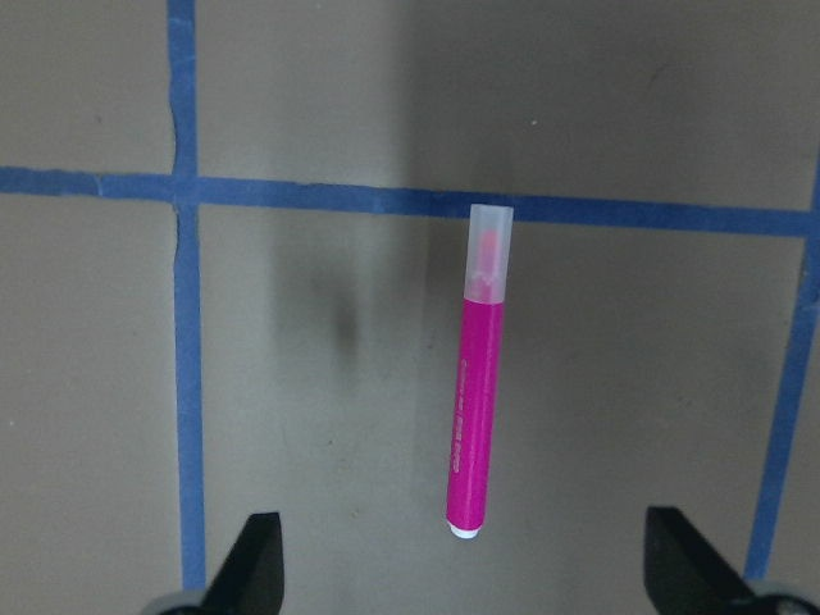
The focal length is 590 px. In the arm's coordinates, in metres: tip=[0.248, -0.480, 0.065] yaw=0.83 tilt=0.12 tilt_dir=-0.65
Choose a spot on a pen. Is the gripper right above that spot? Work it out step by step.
Pen: at (474, 411)
Going straight down, the gripper lands at: (443, 417)
Gap right in the picture ≈ 0.011 m
Gap up in the picture ≈ 0.006 m
Picture right, in the arm's axes = (cos(yaw), sin(yaw)) = (cos(0.83), sin(0.83)) = (0.675, 0.738)
Picture up, in the arm's axes = (-sin(yaw), cos(yaw)) = (-0.738, 0.675)
Move = gap right * picture right + gap up * picture up = 0.011 * (0.675, 0.738) + 0.006 * (-0.738, 0.675) = (0.003, 0.012) m
Goal = tip + move = (0.248, -0.480) + (0.003, 0.012) = (0.251, -0.468) m
Distance to move = sqrt(0.003^2 + 0.012^2) = 0.012 m
Lined up (within 0.02 m)? 0.012 < 0.02, so yes
